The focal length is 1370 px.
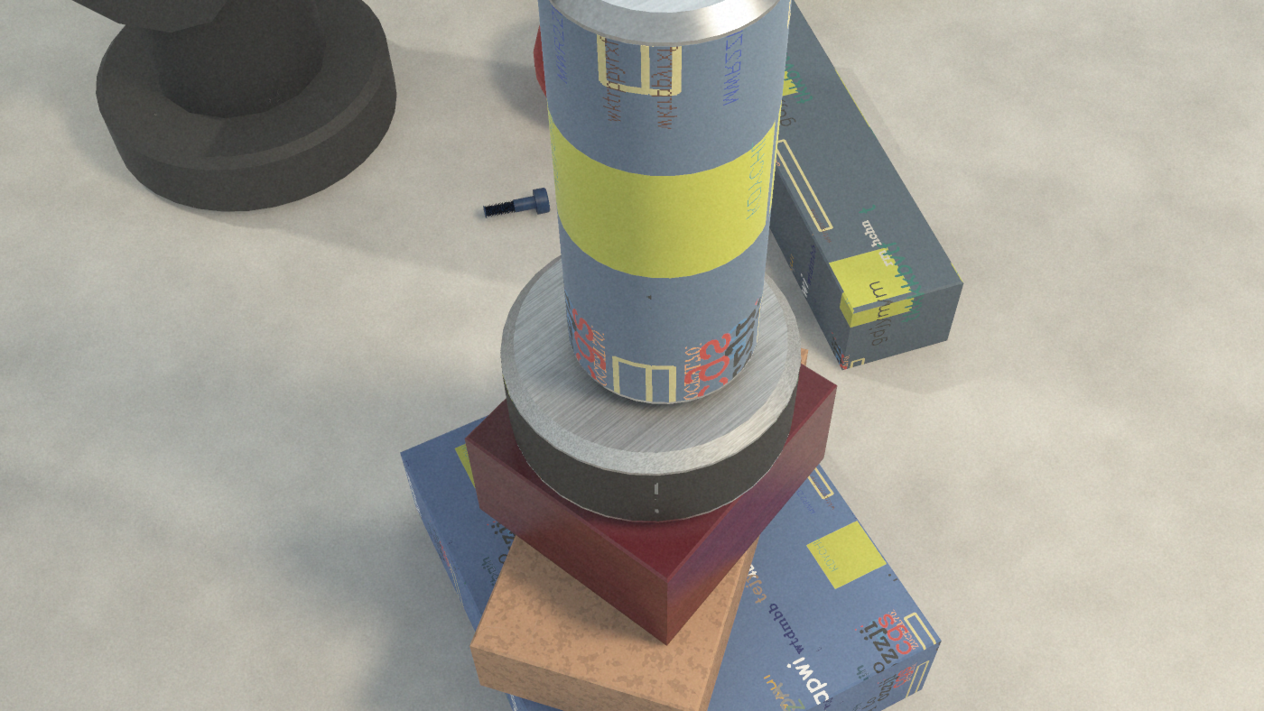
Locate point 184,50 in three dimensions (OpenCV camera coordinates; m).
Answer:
(-0.188, -0.129, 0.577)

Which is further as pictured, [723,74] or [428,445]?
[428,445]

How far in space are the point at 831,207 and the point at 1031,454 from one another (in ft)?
0.418

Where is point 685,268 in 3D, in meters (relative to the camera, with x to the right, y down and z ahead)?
(0.013, -0.020, 0.321)

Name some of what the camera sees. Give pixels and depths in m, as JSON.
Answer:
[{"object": "bolt", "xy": [522, 204], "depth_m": 0.611}]

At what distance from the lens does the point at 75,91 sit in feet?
2.196

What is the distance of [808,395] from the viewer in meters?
0.414

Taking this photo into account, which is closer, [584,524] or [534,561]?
[584,524]

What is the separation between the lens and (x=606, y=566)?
40.2 centimetres

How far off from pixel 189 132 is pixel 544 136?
160 mm

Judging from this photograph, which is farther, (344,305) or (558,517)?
(344,305)

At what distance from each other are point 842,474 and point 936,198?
0.504 ft

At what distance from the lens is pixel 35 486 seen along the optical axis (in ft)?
1.770

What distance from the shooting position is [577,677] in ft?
1.347

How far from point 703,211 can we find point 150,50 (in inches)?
14.79

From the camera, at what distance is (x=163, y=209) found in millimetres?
623

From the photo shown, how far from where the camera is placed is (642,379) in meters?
0.358

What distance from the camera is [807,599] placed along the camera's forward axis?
1.505ft
